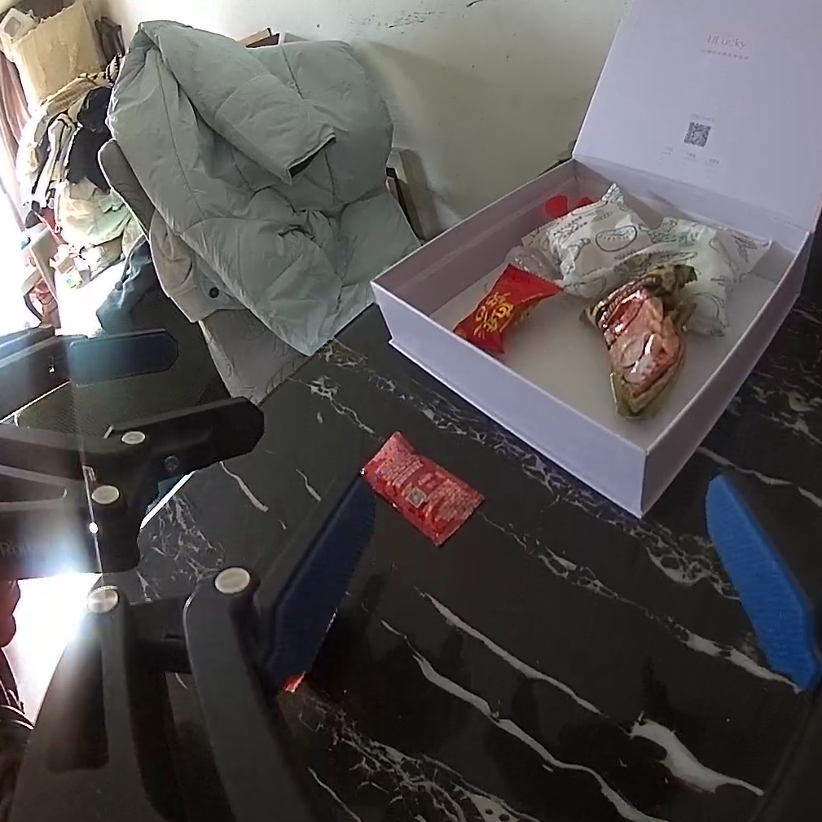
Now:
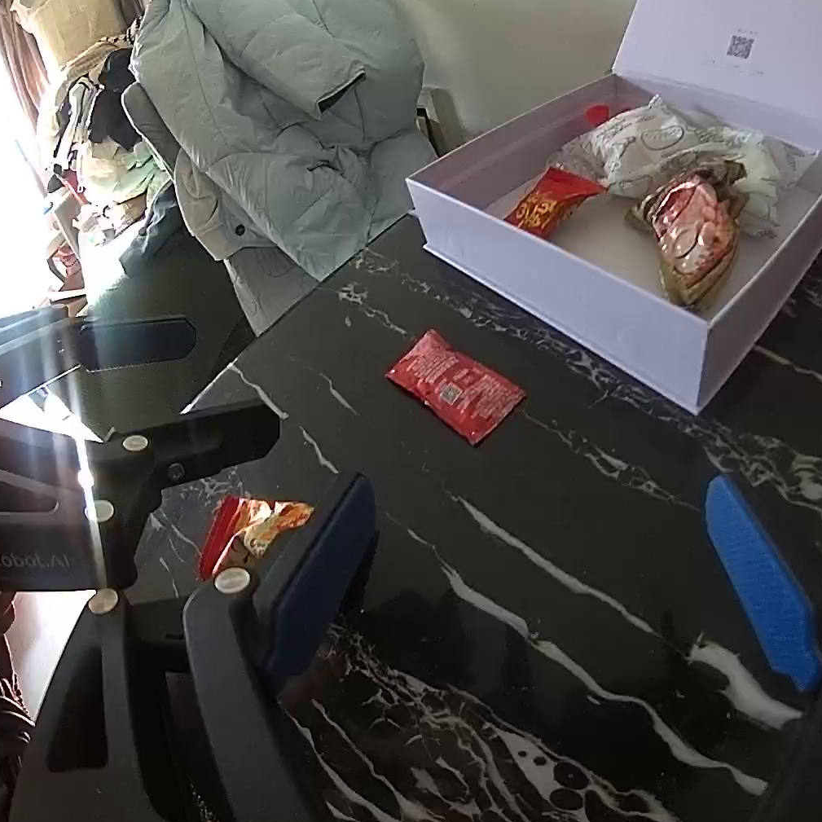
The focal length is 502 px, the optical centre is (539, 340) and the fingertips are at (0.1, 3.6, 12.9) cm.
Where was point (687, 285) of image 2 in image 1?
[635, 394]
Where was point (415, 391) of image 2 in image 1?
[383, 494]
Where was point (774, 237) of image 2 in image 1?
[722, 337]
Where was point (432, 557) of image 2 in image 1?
[405, 646]
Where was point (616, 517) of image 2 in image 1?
[565, 612]
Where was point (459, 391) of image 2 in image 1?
[424, 495]
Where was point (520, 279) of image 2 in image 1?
[479, 387]
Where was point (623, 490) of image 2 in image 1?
[572, 588]
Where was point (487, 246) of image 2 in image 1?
[448, 353]
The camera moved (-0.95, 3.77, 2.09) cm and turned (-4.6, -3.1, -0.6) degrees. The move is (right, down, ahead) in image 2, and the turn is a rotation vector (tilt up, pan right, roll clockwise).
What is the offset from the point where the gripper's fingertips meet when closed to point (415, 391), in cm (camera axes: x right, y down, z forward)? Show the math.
In image 1: (383, 494)
Lens distortion: too large to triangulate
Estimated depth ≈ 25.9 cm
Right of the camera ≈ -6.6 cm
Down from the camera ≈ 2.7 cm
From the fingertips = (right, down, depth) − fingertips = (-6.6, 2.7, 25.9) − (0.1, 3.6, 12.9) = (-6.7, -0.9, 13.0) cm
Between the fingers? no
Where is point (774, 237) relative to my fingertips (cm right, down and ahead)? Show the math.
In image 1: (722, 337)
Lens distortion: too large to triangulate
Estimated depth ≈ 28.5 cm
Right of the camera ≈ 14.7 cm
Down from the camera ≈ -6.5 cm
From the fingertips = (right, down, depth) − fingertips = (14.7, -6.5, 28.5) − (0.1, 3.6, 12.9) = (14.6, -10.1, 15.6) cm
Between the fingers? no
